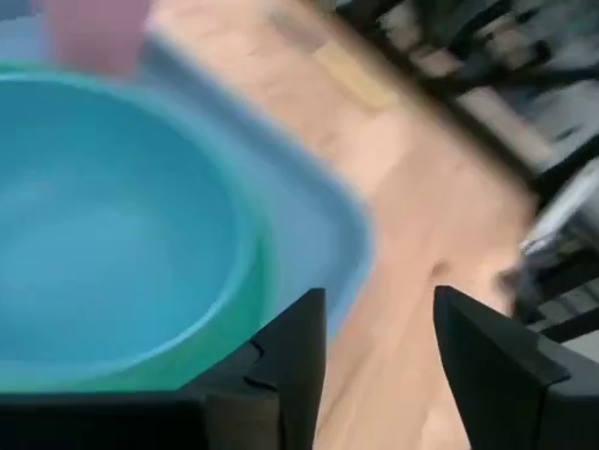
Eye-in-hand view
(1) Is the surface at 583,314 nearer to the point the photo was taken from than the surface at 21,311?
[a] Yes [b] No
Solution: b
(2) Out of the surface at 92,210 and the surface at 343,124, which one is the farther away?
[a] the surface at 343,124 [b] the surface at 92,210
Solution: a
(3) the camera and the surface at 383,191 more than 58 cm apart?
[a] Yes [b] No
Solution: b
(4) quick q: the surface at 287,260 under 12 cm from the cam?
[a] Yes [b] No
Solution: b
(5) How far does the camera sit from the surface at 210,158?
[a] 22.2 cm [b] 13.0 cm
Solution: a
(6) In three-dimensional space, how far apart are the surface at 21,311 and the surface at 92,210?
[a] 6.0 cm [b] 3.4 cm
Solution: a
